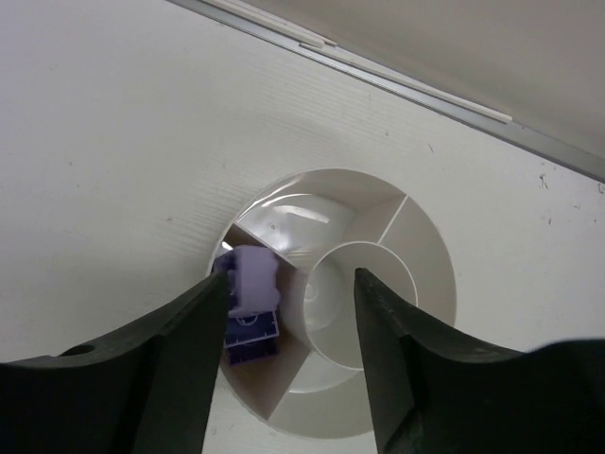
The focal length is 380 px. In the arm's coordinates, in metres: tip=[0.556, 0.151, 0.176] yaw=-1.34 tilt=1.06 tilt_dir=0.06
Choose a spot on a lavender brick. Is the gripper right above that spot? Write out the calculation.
Lavender brick: at (255, 279)
Spot straight below the gripper: (270, 280)
Gap right in the image: about -0.008 m
Gap up in the image: about 0.001 m
Image right, in the arm's axes = (cos(yaw), sin(yaw)) = (cos(-1.34), sin(-1.34)) = (0.229, -0.973)
Image up, in the arm's axes = (-sin(yaw), cos(yaw)) = (0.973, 0.229)
Move = gap right * image right + gap up * image up = -0.008 * (0.229, -0.973) + 0.001 * (0.973, 0.229) = (-0.001, 0.008) m
Goal = tip + move = (0.556, 0.151) + (-0.001, 0.008) = (0.555, 0.159) m
Length of the move = sqrt((-0.001)^2 + 0.008^2) = 0.008 m
Lined up (within 0.02 m)? 0.008 < 0.02, so yes
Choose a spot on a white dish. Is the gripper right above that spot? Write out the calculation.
White dish: at (425, 255)
Spot straight below the gripper: (270, 280)
Gap right in the image: about 0.100 m
Gap up in the image: about 0.015 m
Image right, in the arm's axes = (cos(yaw), sin(yaw)) = (cos(-1.34), sin(-1.34)) = (0.229, -0.973)
Image up, in the arm's axes = (-sin(yaw), cos(yaw)) = (0.973, 0.229)
Move = gap right * image right + gap up * image up = 0.100 * (0.229, -0.973) + 0.015 * (0.973, 0.229) = (0.037, -0.094) m
Goal = tip + move = (0.556, 0.151) + (0.037, -0.094) = (0.593, 0.057) m
Length of the move = sqrt(0.037^2 + (-0.094)^2) = 0.101 m
Lined up (within 0.02 m)? 0.101 >= 0.02, so no
